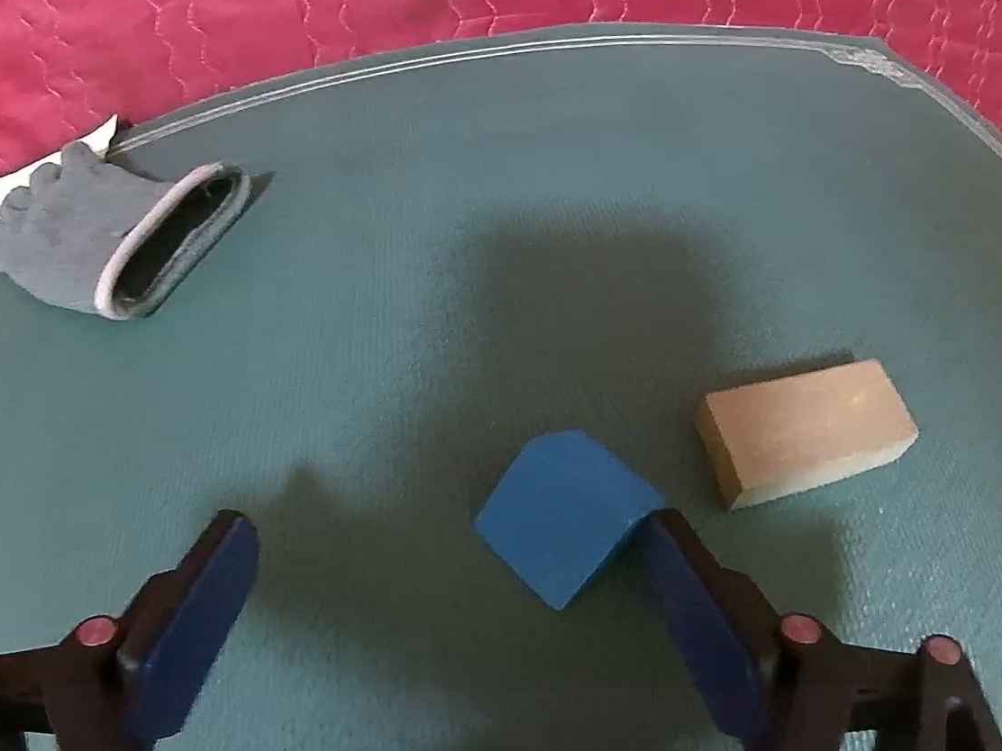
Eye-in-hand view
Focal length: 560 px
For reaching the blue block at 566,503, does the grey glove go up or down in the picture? down
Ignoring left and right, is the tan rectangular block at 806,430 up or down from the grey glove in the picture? down
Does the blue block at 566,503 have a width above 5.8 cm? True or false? false
